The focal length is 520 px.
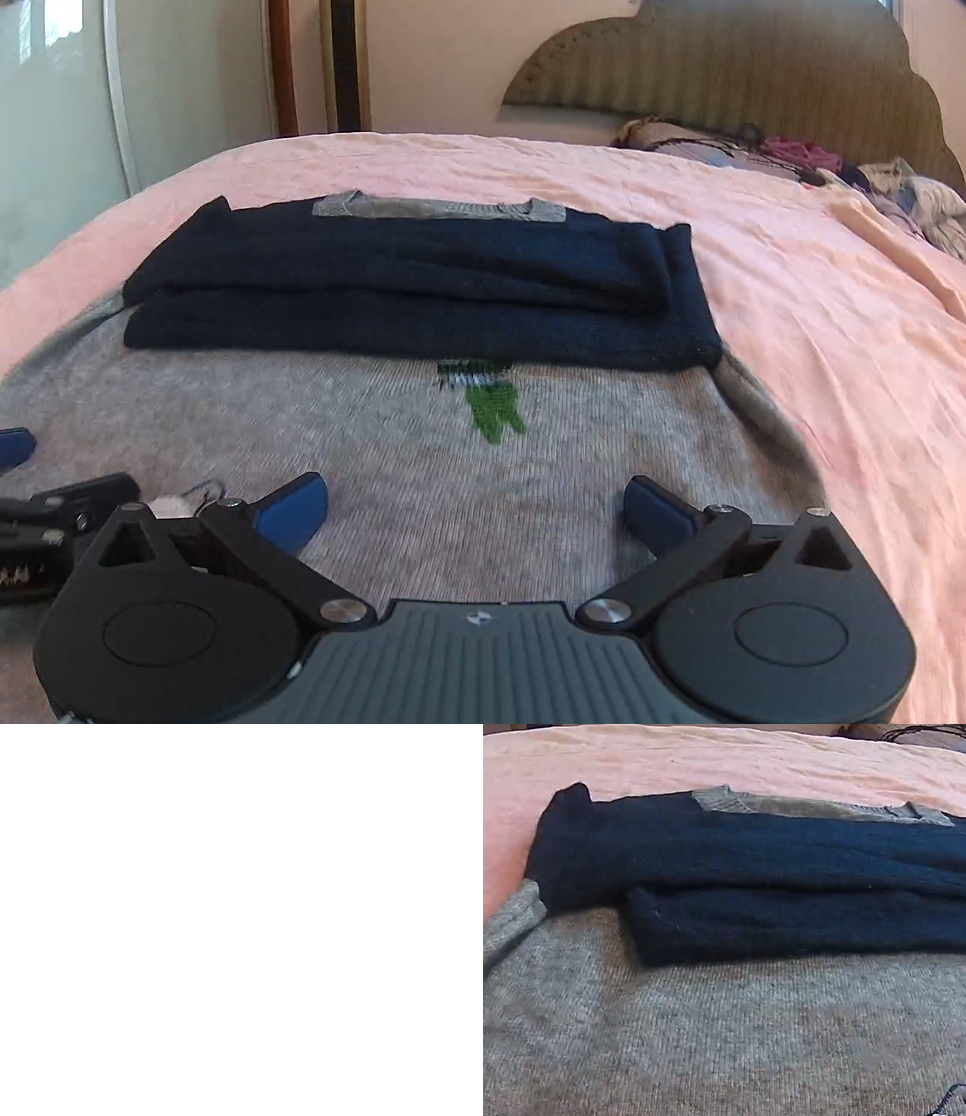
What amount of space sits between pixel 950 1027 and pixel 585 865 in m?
0.18

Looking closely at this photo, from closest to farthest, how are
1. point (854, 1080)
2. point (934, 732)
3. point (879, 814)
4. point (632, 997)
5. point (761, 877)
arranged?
1. point (854, 1080)
2. point (632, 997)
3. point (761, 877)
4. point (879, 814)
5. point (934, 732)

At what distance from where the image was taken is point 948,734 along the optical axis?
108.4cm

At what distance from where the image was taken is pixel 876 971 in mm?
206

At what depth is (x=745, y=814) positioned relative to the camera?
0.35 metres

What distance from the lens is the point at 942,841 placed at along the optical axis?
1.033 feet

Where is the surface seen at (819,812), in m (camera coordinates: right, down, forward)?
(0.070, -0.080, 0.371)

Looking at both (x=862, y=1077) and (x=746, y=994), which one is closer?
(x=862, y=1077)

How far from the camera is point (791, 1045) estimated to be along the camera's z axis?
16.7 centimetres

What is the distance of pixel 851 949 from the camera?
216 mm

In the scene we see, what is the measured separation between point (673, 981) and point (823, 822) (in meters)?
0.19

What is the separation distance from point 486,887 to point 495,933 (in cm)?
8.4

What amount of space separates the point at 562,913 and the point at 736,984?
90 mm

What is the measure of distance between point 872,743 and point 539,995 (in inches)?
25.50

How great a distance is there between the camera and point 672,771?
0.47 metres

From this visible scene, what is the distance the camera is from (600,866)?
24.3 centimetres

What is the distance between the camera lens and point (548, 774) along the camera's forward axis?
461 millimetres

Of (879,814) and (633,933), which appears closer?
(633,933)

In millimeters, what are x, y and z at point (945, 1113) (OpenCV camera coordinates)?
(71, 58, 144)

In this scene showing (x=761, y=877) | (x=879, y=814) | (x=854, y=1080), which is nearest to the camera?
(x=854, y=1080)

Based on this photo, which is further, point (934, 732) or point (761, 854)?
point (934, 732)

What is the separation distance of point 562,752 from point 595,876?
37.7 centimetres

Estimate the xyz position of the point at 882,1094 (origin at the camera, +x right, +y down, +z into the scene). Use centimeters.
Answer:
(5.1, 5.3, 15.1)
